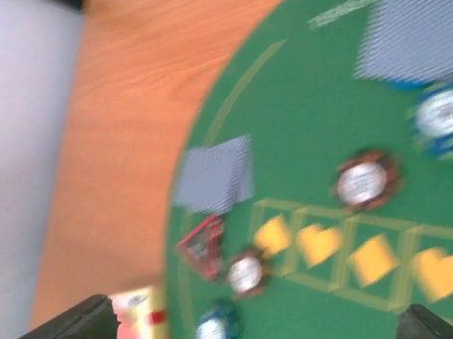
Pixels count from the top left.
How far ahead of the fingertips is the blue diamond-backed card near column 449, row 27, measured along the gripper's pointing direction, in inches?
8.1
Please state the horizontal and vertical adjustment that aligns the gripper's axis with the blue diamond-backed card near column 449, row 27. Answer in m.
0.124 to the right, then 0.055 up
